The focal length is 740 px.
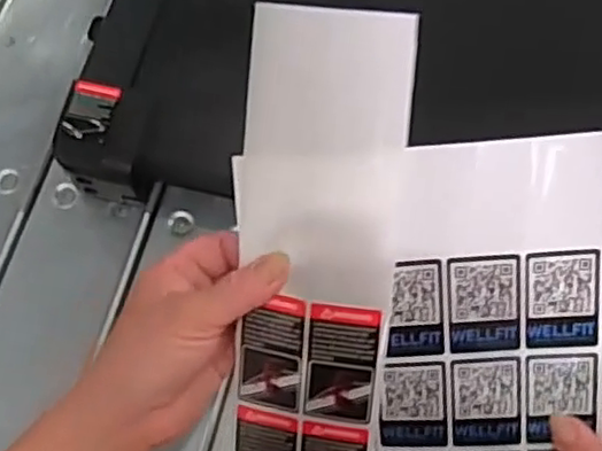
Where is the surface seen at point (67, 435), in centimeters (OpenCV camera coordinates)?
(-10.3, 9.3, 32.6)

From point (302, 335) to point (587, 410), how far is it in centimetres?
14.6

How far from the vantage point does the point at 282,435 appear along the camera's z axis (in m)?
0.386

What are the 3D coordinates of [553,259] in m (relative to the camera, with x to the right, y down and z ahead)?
(0.119, 0.016, 0.344)

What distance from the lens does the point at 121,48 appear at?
0.606m

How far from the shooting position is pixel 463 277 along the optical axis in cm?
35.0

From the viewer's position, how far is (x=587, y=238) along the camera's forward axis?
339mm

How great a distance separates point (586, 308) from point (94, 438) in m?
0.236

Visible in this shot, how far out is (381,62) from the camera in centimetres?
32.6

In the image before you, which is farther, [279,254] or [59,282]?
[59,282]

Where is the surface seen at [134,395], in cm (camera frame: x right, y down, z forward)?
(-7.4, 7.7, 33.1)

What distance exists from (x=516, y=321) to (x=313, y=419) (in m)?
0.114

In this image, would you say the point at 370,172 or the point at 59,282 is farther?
the point at 59,282

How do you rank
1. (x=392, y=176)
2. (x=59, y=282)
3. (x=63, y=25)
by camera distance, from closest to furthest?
(x=392, y=176)
(x=59, y=282)
(x=63, y=25)

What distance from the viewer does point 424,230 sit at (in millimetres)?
344

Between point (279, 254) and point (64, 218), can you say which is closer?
point (279, 254)

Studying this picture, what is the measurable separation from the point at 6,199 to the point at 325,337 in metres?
0.374

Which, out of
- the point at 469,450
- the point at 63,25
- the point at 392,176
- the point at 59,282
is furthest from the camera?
the point at 63,25

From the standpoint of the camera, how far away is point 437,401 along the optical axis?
1.203 ft

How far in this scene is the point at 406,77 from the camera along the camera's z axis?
1.075 feet

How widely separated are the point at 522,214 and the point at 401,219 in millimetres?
56

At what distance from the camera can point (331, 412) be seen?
1.224 feet

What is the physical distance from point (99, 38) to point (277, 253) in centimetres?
35.4
